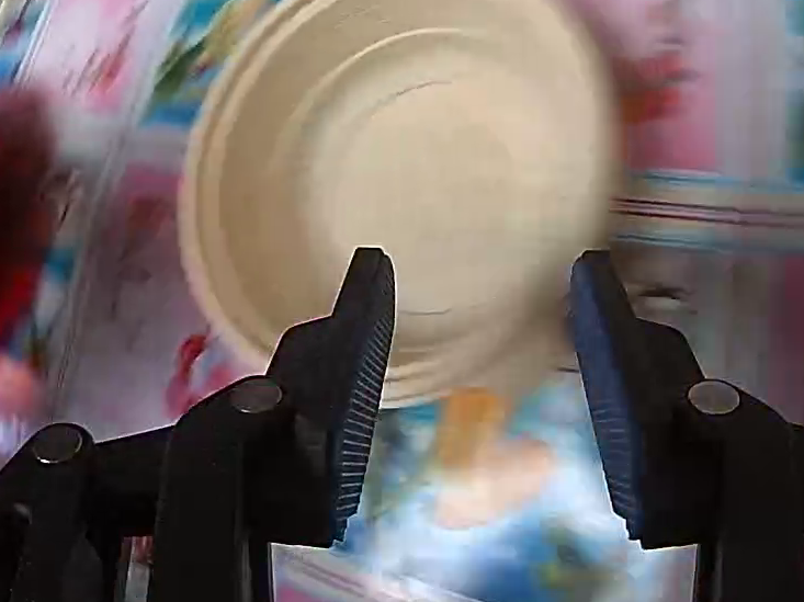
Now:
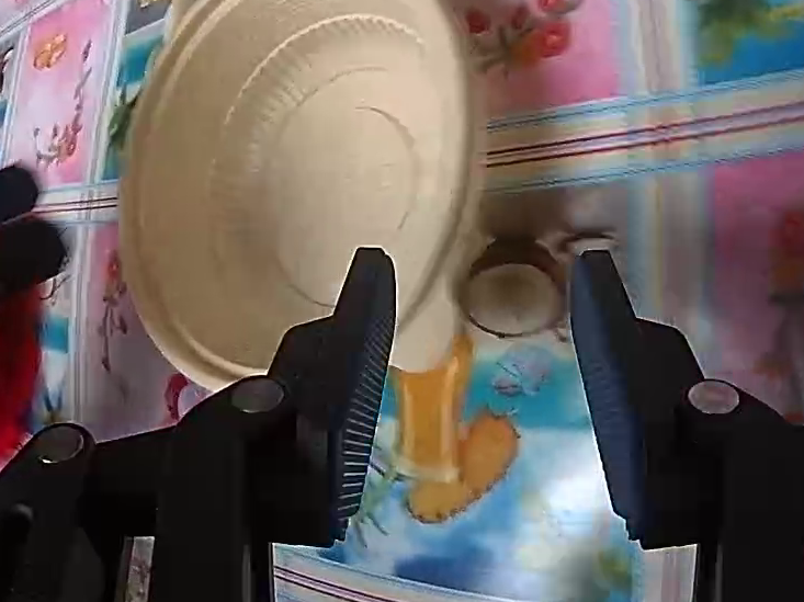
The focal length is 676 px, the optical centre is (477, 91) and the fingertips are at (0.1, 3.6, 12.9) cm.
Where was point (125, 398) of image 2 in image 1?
[130, 347]
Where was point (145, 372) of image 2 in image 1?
[162, 325]
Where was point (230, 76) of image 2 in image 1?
[327, 53]
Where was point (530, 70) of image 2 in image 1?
[634, 128]
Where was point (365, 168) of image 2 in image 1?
[456, 181]
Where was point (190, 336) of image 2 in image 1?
[235, 307]
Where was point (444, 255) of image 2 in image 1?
[530, 288]
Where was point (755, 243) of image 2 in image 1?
out of view
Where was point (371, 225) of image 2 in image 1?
[447, 240]
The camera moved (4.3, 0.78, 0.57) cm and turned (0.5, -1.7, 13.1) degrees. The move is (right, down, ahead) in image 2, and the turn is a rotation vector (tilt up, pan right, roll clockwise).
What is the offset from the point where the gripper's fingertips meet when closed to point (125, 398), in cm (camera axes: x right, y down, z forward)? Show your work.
Match in image 1: (130, 347)
Lens distortion: too large to triangulate
Estimated depth ≈ 25.6 cm
Right of the camera ≈ -16.1 cm
Down from the camera ≈ 14.1 cm
From the fingertips = (right, down, depth) − fingertips = (-16.1, 14.1, 25.6) − (0.1, 3.6, 12.9) = (-16.2, 10.5, 12.7) cm
Between the fingers? no
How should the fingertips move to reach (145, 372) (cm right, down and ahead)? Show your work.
Match in image 1: (162, 325)
Lens distortion: too large to triangulate
Estimated depth ≈ 25.5 cm
Right of the camera ≈ -14.7 cm
Down from the camera ≈ 12.5 cm
From the fingertips = (right, down, depth) − fingertips = (-14.7, 12.5, 25.5) − (0.1, 3.6, 12.9) = (-14.8, 8.9, 12.6) cm
Between the fingers? no
